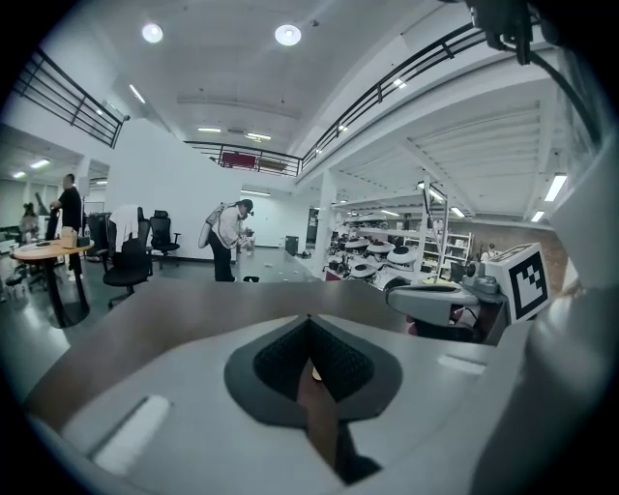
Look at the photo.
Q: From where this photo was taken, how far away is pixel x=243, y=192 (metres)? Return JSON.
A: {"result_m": 5.19}
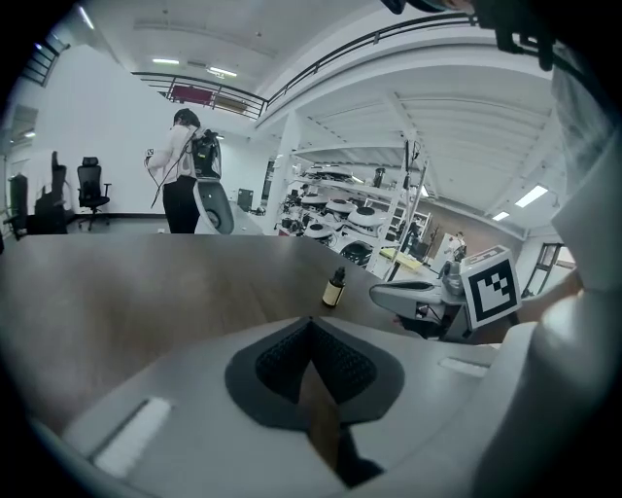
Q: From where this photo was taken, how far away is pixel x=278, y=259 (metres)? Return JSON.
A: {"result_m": 0.40}
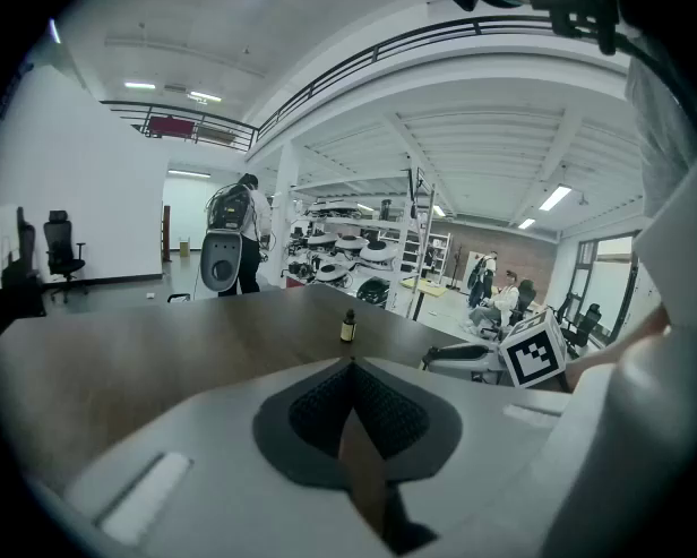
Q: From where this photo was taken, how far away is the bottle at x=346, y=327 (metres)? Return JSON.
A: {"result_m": 0.38}
